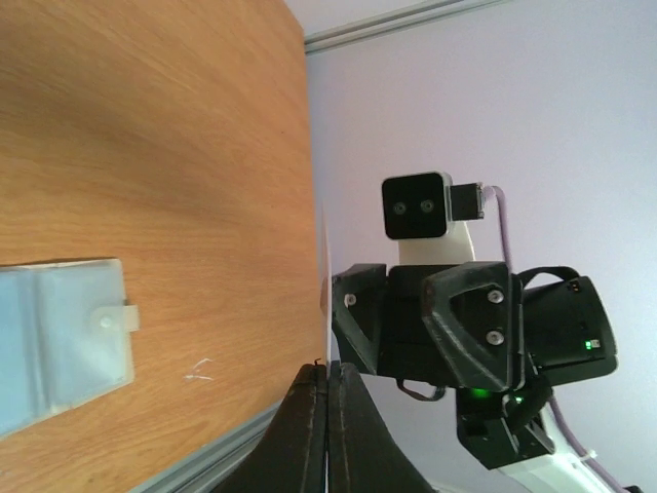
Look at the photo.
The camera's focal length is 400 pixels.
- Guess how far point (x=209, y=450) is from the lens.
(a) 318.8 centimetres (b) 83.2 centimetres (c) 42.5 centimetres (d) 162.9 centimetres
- (c)
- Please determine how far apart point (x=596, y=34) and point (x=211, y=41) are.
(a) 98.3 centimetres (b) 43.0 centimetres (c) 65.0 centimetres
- (c)
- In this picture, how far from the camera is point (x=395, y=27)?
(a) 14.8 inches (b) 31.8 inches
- (b)
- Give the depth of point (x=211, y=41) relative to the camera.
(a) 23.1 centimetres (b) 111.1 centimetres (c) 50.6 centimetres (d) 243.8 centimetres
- (c)
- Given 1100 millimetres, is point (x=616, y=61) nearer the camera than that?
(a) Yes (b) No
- (a)
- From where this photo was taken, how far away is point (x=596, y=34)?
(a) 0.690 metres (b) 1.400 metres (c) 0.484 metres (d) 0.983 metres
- (a)
